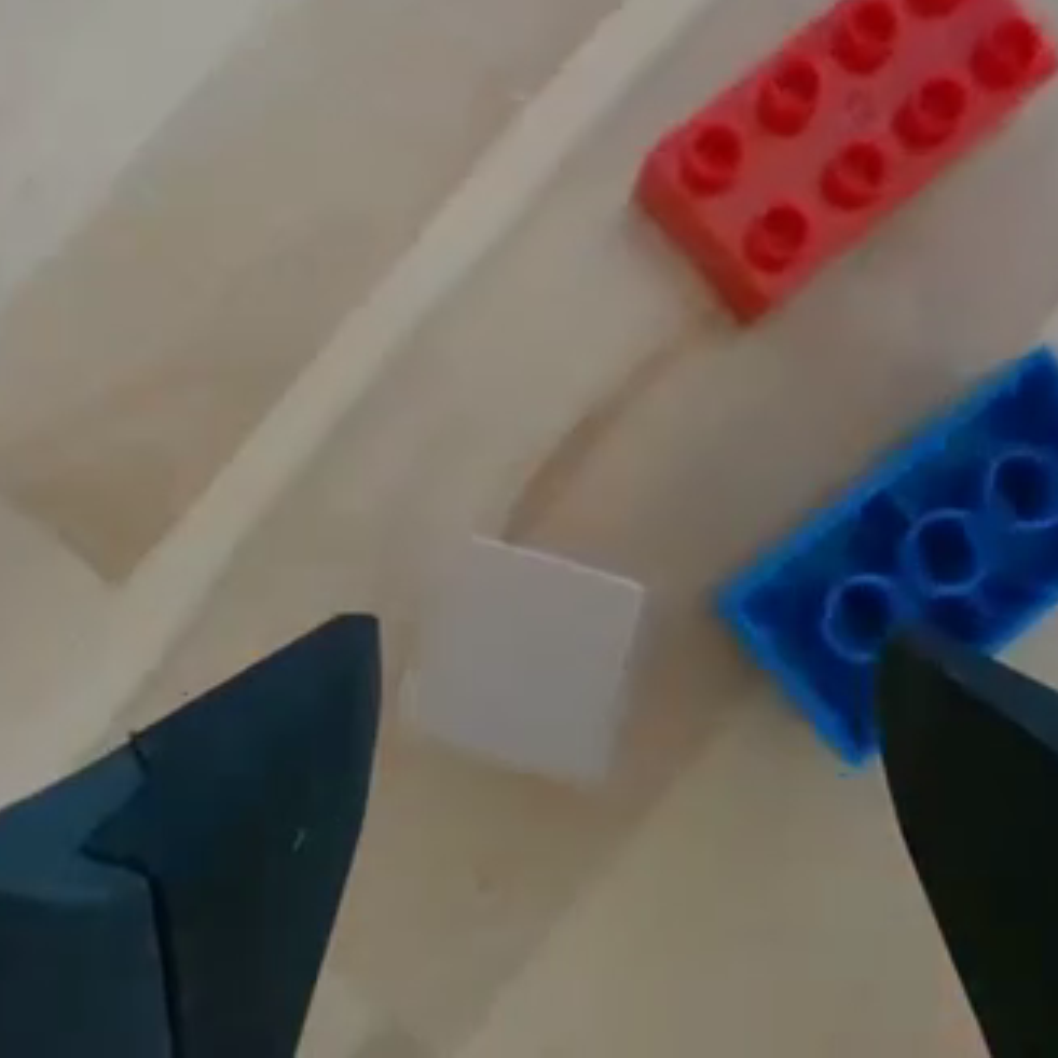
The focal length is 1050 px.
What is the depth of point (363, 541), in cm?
17.6
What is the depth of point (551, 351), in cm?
17.9
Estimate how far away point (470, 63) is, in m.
0.181
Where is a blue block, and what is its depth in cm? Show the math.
Location: (988, 519)
Endpoints: (878, 469), (1013, 634)
Size in pixels = √((1013 - 878)² + (634 - 469)²) = 213 px
True size ≈ 3.3 cm
Depth = focal length × true size / size in pixels = 1050 × 3.3 / 213 = 16.3 cm
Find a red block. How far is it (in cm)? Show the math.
Location: (923, 56)
Endpoints: (785, 45), (907, 195)
Size in pixels = √((907 - 785)² + (195 - 45)²) = 193 px
True size ≈ 3.0 cm
Depth = focal length × true size / size in pixels = 1050 × 3.0 / 193 = 16.3 cm
